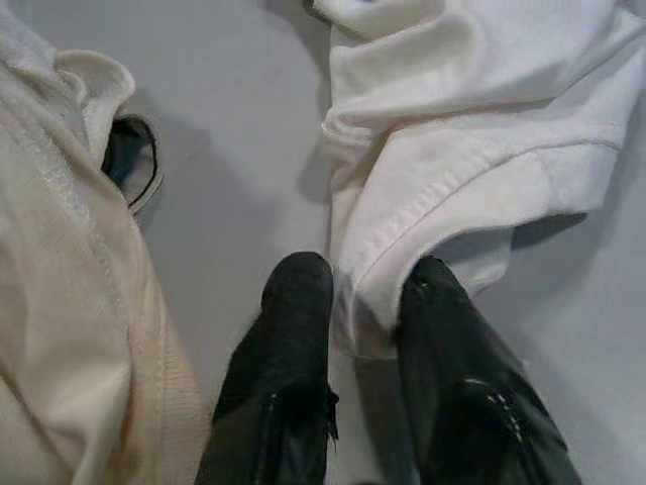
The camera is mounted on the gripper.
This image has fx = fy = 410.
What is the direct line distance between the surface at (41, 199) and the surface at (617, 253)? Straight line: 15.1 cm.
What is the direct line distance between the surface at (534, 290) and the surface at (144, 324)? Straight line: 10.7 cm.
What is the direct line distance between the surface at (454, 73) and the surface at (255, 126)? Straight line: 9.2 cm.
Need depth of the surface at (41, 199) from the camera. Around 10.6 cm.
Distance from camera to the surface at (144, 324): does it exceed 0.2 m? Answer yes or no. No.
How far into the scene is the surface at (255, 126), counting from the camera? It's 17.5 cm away.
